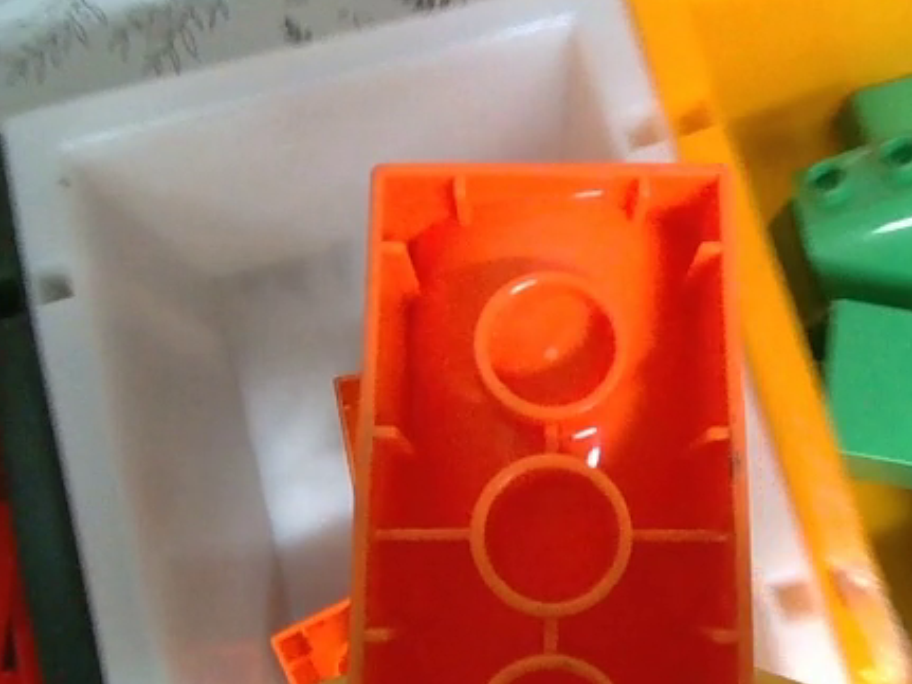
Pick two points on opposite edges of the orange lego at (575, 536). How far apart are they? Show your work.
Actual size ≈ 3.1 cm
Edge pixels: (358, 536), (745, 536)
Apparent size = 745 − 358 = 387 px
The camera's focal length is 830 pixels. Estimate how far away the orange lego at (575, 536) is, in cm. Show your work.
Distance from the camera = focal length × actual size / apparent size = 830 × 3.1 / 387 = 6.6 cm
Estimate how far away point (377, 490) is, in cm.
6.8
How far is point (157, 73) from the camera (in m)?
0.241
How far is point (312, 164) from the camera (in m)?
0.178
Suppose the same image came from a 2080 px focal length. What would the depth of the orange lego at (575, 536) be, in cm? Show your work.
Distance from the camera = focal length × actual size / apparent size = 2080 × 3.1 / 387 = 16.7 cm
